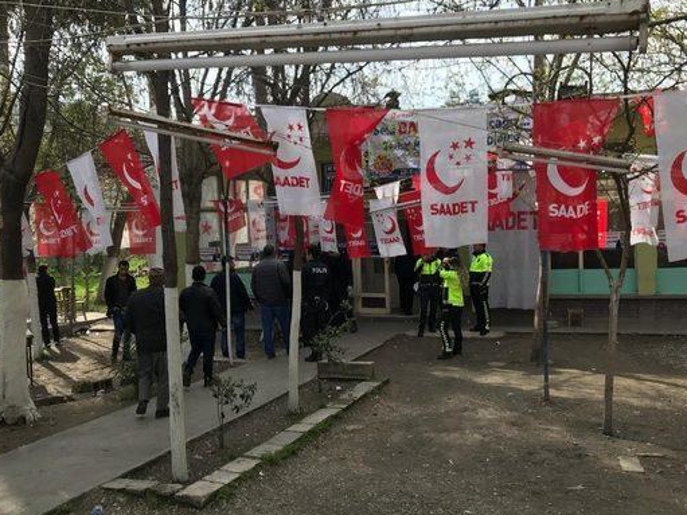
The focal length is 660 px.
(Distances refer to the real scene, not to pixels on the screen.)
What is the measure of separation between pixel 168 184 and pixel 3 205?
3311 millimetres

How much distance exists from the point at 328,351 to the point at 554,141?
4.30m

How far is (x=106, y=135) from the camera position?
15030 mm

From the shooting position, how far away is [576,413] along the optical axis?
7956mm

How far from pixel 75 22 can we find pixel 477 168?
7475mm

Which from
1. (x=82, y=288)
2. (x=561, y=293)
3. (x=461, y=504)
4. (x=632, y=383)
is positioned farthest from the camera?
(x=82, y=288)

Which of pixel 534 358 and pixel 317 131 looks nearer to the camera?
pixel 534 358

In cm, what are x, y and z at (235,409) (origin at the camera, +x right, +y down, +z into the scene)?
(-110, 156, 673)

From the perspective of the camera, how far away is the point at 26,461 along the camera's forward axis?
21.5 ft

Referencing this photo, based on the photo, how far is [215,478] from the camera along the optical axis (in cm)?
573

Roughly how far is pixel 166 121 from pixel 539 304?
22.4 ft

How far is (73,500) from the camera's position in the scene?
548 centimetres

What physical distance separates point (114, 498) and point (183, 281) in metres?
9.90

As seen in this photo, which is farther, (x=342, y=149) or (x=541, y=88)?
(x=541, y=88)

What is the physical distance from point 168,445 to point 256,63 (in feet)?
13.5

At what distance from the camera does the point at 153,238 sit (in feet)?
44.9

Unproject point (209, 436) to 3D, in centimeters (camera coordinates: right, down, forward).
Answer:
(-150, 199, 731)

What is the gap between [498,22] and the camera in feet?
14.3

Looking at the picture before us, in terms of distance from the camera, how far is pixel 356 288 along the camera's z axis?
1622cm

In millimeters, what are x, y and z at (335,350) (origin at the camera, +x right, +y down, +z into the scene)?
(-117, 1352, 9585)

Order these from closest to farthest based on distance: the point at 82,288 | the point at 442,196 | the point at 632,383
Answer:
the point at 442,196 → the point at 632,383 → the point at 82,288

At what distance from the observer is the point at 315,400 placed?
8728 mm
